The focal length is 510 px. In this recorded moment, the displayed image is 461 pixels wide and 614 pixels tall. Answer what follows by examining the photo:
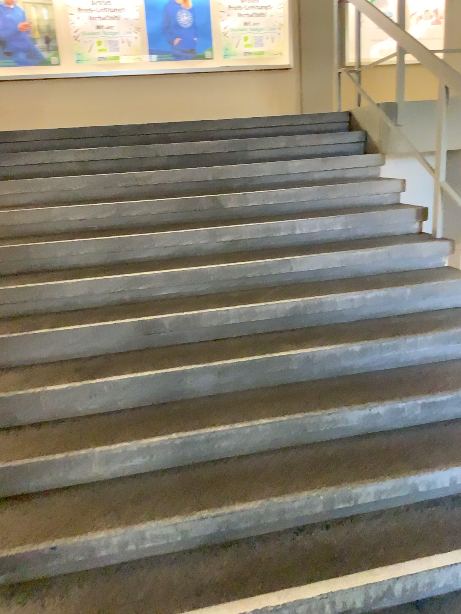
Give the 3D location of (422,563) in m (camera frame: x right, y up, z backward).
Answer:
(0.66, -0.90, -1.75)

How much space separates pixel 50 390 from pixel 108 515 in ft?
2.00

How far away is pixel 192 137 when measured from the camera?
12.6 ft

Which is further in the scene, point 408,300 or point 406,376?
point 408,300

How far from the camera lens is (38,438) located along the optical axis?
6.86 ft

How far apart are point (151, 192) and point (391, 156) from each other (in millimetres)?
1797

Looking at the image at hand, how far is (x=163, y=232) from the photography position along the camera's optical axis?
3.06m

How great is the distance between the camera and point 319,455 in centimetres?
210

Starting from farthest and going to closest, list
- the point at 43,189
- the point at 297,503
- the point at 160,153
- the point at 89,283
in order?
the point at 160,153
the point at 43,189
the point at 89,283
the point at 297,503

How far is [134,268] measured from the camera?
282 centimetres

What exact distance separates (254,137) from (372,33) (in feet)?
4.31

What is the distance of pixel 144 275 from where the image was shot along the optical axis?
277cm

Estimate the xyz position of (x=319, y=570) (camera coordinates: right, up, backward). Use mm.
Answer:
(307, -925, -1747)

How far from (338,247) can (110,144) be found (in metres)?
1.85

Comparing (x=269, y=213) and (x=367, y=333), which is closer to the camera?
(x=367, y=333)

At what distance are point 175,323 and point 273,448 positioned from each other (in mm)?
781

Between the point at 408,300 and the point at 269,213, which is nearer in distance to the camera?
the point at 408,300

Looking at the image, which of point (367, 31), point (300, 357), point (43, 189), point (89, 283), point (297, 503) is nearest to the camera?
point (297, 503)

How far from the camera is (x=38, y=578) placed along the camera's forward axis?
1806mm

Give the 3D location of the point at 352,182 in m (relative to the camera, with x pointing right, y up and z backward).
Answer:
(0.84, 0.80, -3.48)

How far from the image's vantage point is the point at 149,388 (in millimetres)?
2242

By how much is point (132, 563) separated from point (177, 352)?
0.92 metres

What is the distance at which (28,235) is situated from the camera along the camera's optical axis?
3012 mm
